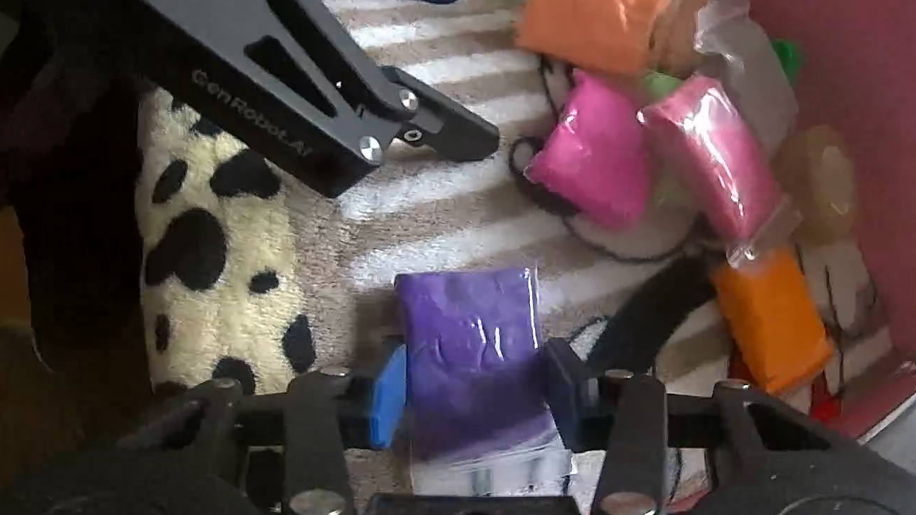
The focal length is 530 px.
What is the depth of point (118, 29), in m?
0.085
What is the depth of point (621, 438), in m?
0.072
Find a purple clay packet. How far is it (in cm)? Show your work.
Location: (473, 336)
Edge pixels: (465, 271), (484, 454)
Size in pixels = √((484 − 465)² + (454 − 271)²) = 184 px
Actual size ≈ 4.8 cm
Depth = focal length × actual size ÷ size in pixels = 530 × 4.8 ÷ 184 = 13.8 cm
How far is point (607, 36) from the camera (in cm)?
18.7
